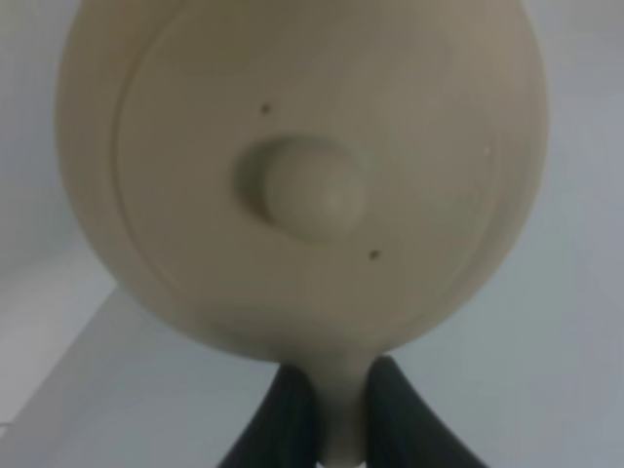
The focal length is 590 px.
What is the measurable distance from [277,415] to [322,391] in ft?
0.05

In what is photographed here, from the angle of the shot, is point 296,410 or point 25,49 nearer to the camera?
point 296,410

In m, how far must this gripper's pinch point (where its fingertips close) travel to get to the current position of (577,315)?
0.19

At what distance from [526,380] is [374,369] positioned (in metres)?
0.20

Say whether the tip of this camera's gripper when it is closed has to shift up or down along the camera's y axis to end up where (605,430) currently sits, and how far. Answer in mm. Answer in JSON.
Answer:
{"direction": "down", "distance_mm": 64}

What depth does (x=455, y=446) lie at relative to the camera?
8.2 cm

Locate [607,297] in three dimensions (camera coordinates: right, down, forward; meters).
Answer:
(0.129, 0.028, 0.264)

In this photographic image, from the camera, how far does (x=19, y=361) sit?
26.3 centimetres

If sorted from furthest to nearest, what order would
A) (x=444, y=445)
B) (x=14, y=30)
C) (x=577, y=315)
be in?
1. (x=577, y=315)
2. (x=14, y=30)
3. (x=444, y=445)

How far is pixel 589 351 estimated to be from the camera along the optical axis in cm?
27.4

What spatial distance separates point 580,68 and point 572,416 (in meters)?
0.16

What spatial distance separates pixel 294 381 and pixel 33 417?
227 millimetres

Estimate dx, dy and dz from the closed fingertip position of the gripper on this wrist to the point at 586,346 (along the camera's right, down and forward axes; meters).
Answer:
(0.122, 0.021, 0.153)

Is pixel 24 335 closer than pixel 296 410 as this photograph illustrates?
No

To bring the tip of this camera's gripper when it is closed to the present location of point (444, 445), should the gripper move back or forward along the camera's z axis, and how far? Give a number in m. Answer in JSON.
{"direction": "back", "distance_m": 0.036}

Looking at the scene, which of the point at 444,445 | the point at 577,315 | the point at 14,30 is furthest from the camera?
the point at 577,315

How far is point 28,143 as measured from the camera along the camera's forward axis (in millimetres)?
218

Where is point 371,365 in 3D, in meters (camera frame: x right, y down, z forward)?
(0.011, 0.024, 0.110)

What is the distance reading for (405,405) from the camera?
0.10 meters

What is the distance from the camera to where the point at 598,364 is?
27.5cm

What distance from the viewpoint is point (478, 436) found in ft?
0.97

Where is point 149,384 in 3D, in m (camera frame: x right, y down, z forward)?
(-0.075, 0.068, 0.271)

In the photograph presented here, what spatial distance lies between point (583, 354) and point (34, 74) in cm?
25.4

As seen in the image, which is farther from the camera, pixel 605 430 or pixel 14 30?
pixel 605 430

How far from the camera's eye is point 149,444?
0.922 ft

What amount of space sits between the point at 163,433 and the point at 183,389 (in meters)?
0.03

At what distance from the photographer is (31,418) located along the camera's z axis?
0.924 ft
